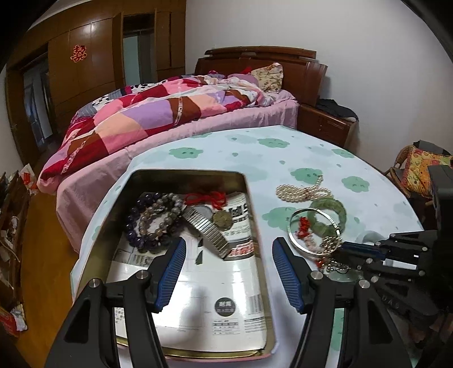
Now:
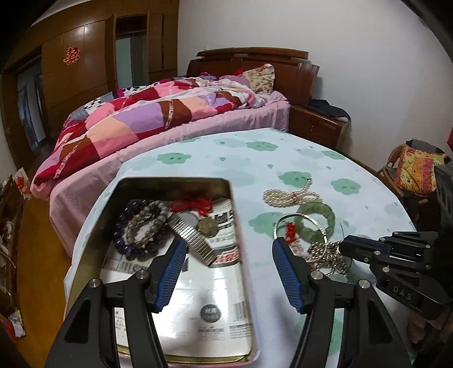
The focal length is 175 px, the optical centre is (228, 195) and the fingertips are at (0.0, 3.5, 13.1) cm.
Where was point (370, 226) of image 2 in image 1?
[379, 224]
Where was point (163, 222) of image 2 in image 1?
[177, 215]
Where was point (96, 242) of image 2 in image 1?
[107, 234]
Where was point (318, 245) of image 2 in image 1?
[331, 239]
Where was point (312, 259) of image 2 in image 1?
[324, 253]
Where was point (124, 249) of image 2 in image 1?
[136, 241]
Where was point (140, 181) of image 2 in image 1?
[152, 173]
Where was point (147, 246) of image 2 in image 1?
[161, 238]
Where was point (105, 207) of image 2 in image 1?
[116, 199]
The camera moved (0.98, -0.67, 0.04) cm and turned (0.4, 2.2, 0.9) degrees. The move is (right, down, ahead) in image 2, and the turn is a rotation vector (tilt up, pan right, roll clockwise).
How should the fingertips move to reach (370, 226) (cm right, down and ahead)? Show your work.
In image 1: (379, 224)
Lens distortion: too large to triangulate
Depth by eye ≈ 20.8 cm
Right of the camera ≈ 22.7 cm
Down from the camera ≈ 5.0 cm
From the fingertips = (right, down, depth) − fingertips = (22.7, 5.0, 20.8) − (0.0, 3.5, 13.1) = (22.7, 1.5, 7.7) cm
Would closing now pinch that exact spot? no
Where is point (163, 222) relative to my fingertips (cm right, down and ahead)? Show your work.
In image 1: (177, 215)
Lens distortion: small
Without the rotation = (177, 215) rotated by (-0.4, -2.2, -0.9) degrees = (170, 217)
Parallax in x = 170 − 163 = 7 px, too small to triangulate
Depth by eye ≈ 19.0 cm
Right of the camera ≈ -7.4 cm
Down from the camera ≈ 3.2 cm
From the fingertips = (right, down, depth) − fingertips = (-7.4, 3.2, 19.0) − (0.0, 3.5, 13.1) = (-7.4, -0.3, 5.9) cm
Would closing now pinch that exact spot? no
